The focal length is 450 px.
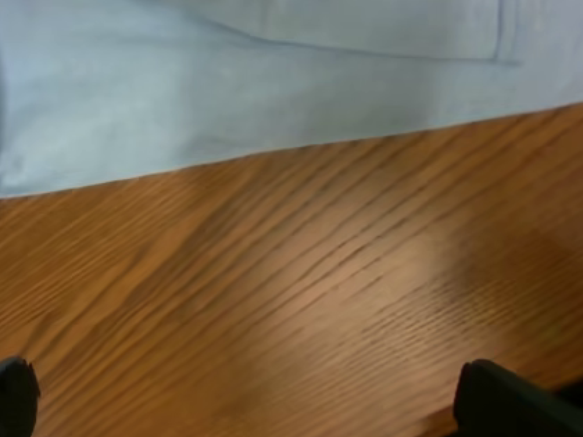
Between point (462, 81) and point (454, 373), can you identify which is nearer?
point (462, 81)

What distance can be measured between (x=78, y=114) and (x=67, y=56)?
0.027 m

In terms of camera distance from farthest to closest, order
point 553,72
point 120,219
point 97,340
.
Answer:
point 97,340 → point 120,219 → point 553,72

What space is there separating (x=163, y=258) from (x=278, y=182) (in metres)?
0.075

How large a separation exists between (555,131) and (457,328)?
0.367ft

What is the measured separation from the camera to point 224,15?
193mm

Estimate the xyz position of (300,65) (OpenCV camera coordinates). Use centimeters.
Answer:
(0.4, -6.8, 20.3)

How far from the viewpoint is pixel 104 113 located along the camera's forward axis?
0.207m

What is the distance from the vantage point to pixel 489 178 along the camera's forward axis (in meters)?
0.225

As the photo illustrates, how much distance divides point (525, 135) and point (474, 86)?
0.113 feet

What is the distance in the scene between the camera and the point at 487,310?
25.3 centimetres

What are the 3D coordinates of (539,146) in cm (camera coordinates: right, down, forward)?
(11.4, -3.3, 22.0)

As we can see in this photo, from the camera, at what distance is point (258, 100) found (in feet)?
0.682

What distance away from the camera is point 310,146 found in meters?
0.218

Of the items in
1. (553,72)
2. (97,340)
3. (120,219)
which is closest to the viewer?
(553,72)

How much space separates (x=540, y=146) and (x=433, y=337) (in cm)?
11.3

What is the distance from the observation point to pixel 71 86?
201mm

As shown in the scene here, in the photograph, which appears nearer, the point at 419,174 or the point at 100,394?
the point at 419,174

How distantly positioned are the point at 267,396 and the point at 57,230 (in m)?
0.156

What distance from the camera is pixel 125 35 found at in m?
0.194

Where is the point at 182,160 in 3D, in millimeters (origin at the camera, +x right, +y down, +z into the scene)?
(-54, -29, 217)

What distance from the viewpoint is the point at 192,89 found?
8.06 inches

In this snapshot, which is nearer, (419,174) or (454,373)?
(419,174)
